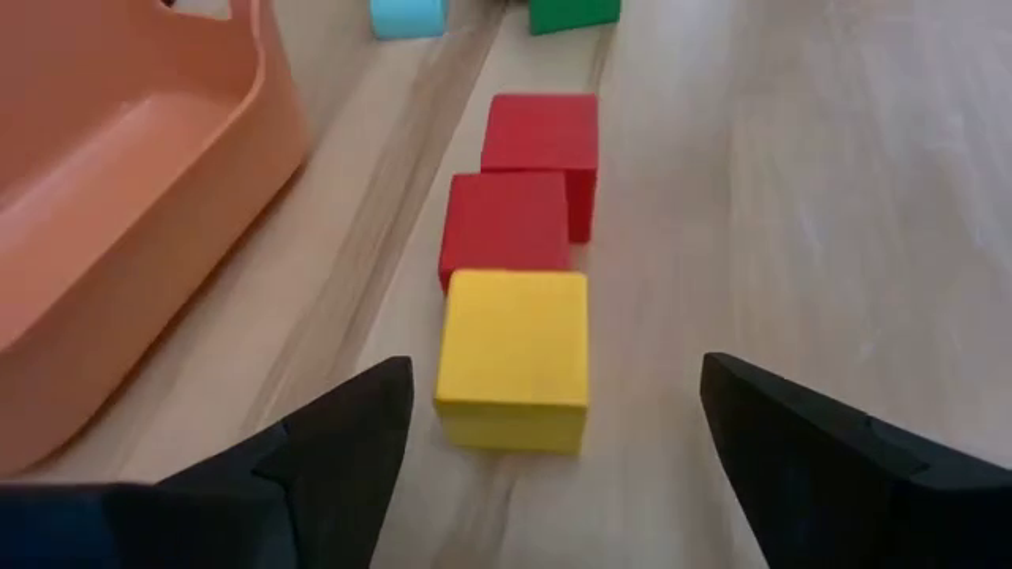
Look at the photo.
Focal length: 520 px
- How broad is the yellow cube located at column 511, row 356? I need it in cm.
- Edge to edge, the yellow cube located at column 511, row 356 spans 2.8 centimetres.
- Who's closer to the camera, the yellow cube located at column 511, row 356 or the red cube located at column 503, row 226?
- Depth-wise, of the yellow cube located at column 511, row 356 and the red cube located at column 503, row 226, the nearer is the yellow cube.
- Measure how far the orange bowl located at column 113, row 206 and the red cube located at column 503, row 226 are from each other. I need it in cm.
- Straight-line distance, the orange bowl located at column 113, row 206 to the red cube located at column 503, row 226: 14.0 centimetres.
